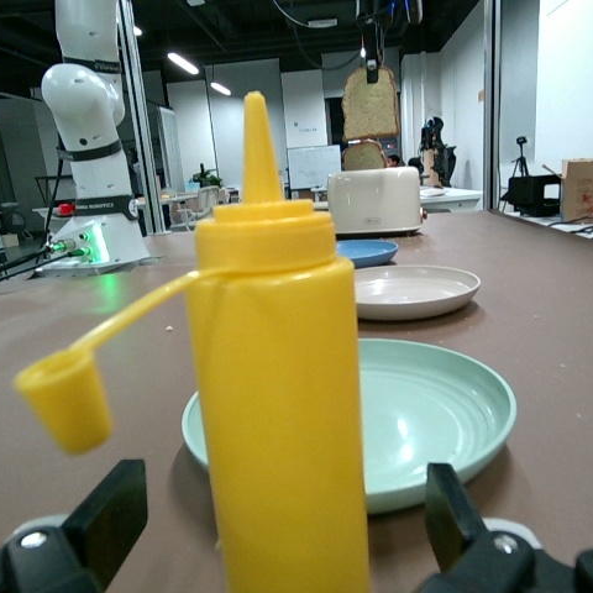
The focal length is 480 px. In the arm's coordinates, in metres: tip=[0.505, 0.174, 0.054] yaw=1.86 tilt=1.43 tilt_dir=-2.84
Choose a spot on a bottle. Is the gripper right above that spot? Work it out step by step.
Bottle: pixel (273, 315)
Going straight down, the gripper lands at: (290, 472)
Error right in the picture ≈ 0.005 m (measured in the arm's xy plane; from this camera angle, the point appears left of the landing spot)
Error up in the picture ≈ -0.033 m (measured in the arm's xy plane; from this camera angle, the point appears above the landing spot)
Picture right, in the arm's axes = (cos(yaw), sin(yaw)) = (cos(1.86), sin(1.86)) = (-0.285, 0.958)
Picture up, in the arm's axes = (-sin(yaw), cos(yaw)) = (-0.958, -0.285)
Move = error right · picture right + error up · picture up = 0.005 · (-0.285, 0.958) + (-0.033) · (-0.958, -0.285) = (0.030, 0.014) m
New position = tip + move = (0.505, 0.174) + (0.030, 0.014) = (0.535, 0.188) m
Length of the move = √(0.030² + 0.014²) = 0.033 m
Lined up (within 0.02 m)? 0.033 ≥ 0.02, so no
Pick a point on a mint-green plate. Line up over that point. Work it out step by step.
Mint-green plate: pixel (437, 407)
Going straight down, the gripper lands at: (290, 472)
Error right in the picture ≈ 0.085 m
Error up in the picture ≈ 0.141 m
Picture right, in the arm's axes = (cos(yaw), sin(yaw)) = (cos(1.86), sin(1.86)) = (-0.285, 0.958)
Picture up, in the arm's axes = (-sin(yaw), cos(yaw)) = (-0.958, -0.285)
Move = error right · picture right + error up · picture up = 0.085 · (-0.285, 0.958) + 0.141 · (-0.958, -0.285) = (-0.159, 0.041) m
New position = tip + move = (0.505, 0.174) + (-0.159, 0.041) = (0.346, 0.215) m
Length of the move = √((-0.159)² + 0.041²) = 0.164 m
Lined up already (within 0.02 m)? 0.164 ≥ 0.02, so no
